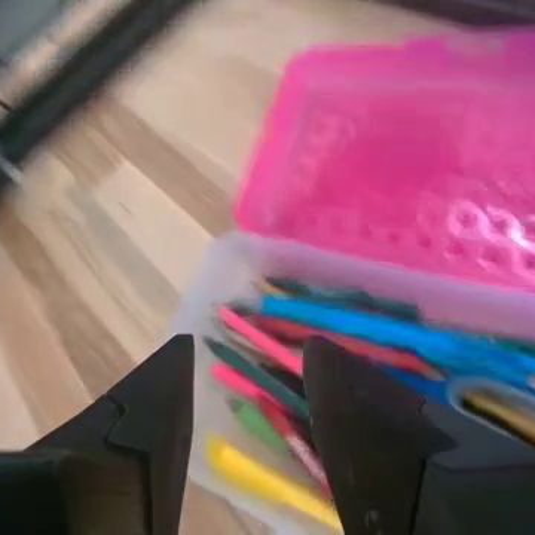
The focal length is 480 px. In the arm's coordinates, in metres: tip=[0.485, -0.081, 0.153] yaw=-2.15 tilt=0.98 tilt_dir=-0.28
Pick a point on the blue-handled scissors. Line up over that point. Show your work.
Blue-handled scissors: pixel (531, 409)
Going straight down, the gripper lands at: (355, 469)
Offset right in the image ≈ 0.077 m
Offset up in the image ≈ 0.014 m
Image right, in the arm's axes = (cos(yaw), sin(yaw)) = (cos(-2.15), sin(-2.15)) = (-0.547, -0.837)
Image up, in the arm's axes = (-sin(yaw), cos(yaw)) = (0.837, -0.547)
Move = offset right × image right + offset up × image up = 0.077 × (-0.547, -0.837) + 0.014 × (0.837, -0.547) = (-0.030, -0.072) m
Target = tip + move = (0.485, -0.081) + (-0.030, -0.072) = (0.455, -0.153) m
Length of the move = √((-0.030)² + (-0.072)²) = 0.078 m
Lined up to begin with (within 0.02 m)? 0.078 ≥ 0.02, so no
